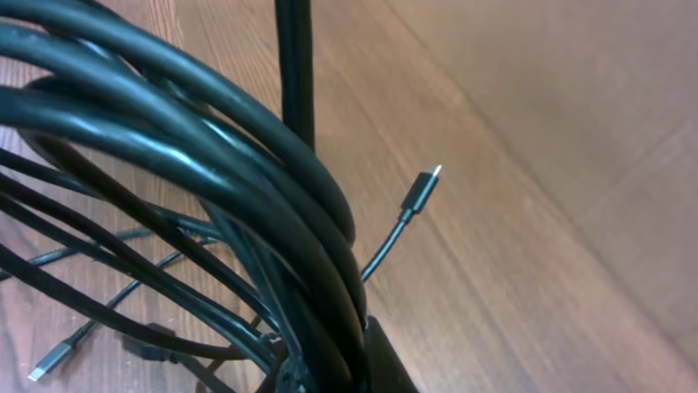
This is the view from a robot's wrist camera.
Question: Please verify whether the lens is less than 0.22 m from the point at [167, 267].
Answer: No.

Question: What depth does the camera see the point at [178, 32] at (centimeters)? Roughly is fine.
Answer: 59 cm.

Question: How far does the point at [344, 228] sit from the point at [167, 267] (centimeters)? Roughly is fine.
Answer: 33 cm.

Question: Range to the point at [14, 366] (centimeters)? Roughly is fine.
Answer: 29 cm.

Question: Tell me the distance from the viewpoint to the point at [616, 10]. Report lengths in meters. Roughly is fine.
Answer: 0.36 m.

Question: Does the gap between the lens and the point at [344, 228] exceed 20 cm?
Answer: No.

